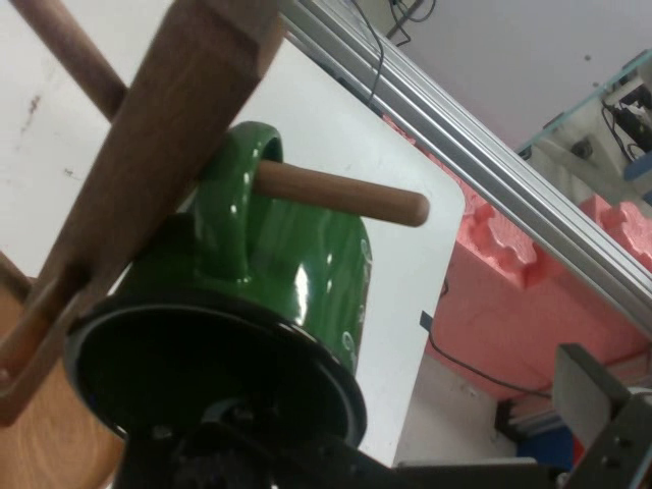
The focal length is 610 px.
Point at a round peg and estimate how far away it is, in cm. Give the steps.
Location: (340, 194)
Edges: (256, 175), (428, 212)
Size in the image = sqrt((428 - 256)^2 + (212 - 175)^2) = 176 px
Real size: about 4.6 cm
Distance from the camera = focal length * real size / size in the image = 610 * 4.6 / 176 = 15.9 cm
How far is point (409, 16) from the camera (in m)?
1.00
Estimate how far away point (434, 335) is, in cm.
132.2
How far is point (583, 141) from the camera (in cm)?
220.4
